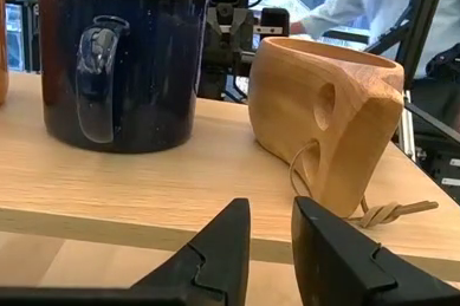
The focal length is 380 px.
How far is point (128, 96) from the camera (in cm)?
19.5
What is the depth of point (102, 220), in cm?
15.2
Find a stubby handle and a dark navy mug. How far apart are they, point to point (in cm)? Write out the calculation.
Stubby handle: at (98, 40), depth ≈ 16.4 cm
Dark navy mug: at (122, 21), depth ≈ 17.9 cm
Difference in the image plane ≈ 1.4 cm
Depth difference = 17.9 - 16.4 = 1.5 cm
Straight-line distance = sqrt(difference in the image plane^2 + depth difference^2) = sqrt(1.4^2 + 1.5^2) = 2.1 cm
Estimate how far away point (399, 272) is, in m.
0.063
